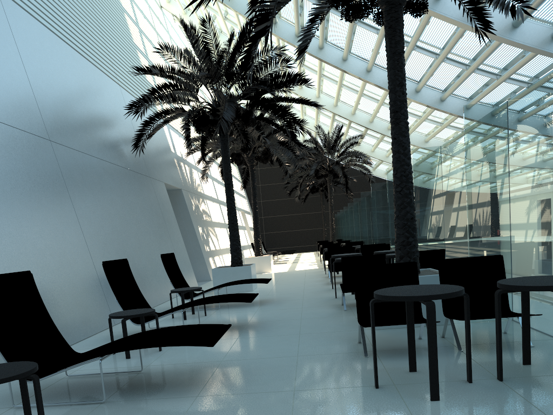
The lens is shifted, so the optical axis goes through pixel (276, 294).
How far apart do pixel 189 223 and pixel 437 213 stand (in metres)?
9.70

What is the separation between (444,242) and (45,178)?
22.5 ft

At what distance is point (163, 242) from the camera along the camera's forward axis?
12.3 metres

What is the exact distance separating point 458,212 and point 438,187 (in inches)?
38.3

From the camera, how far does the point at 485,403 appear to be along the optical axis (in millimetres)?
3281

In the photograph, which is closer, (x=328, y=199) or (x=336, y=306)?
(x=336, y=306)

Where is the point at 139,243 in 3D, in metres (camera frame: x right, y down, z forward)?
(-3.08, -1.16, 10.58)

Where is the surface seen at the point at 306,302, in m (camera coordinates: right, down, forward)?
(0.57, 0.15, 9.00)

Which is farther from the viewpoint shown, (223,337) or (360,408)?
(223,337)

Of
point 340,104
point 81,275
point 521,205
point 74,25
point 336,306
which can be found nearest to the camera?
point 521,205

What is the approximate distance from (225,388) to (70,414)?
4.16 ft

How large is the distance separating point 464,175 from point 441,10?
20.5 feet

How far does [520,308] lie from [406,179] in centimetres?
215

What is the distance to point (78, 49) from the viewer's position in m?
10.4

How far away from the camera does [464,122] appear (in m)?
5.64

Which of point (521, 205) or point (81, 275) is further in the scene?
point (81, 275)

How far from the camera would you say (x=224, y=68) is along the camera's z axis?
11.4 m

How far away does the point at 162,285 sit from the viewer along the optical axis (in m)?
11.2

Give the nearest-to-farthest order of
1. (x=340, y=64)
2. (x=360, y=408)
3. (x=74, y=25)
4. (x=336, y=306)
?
1. (x=360, y=408)
2. (x=336, y=306)
3. (x=74, y=25)
4. (x=340, y=64)

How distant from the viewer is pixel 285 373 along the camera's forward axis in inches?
175

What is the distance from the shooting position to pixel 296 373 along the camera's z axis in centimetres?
441

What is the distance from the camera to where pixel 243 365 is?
486 centimetres

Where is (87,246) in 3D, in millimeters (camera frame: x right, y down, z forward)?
(-3246, -840, 8074)
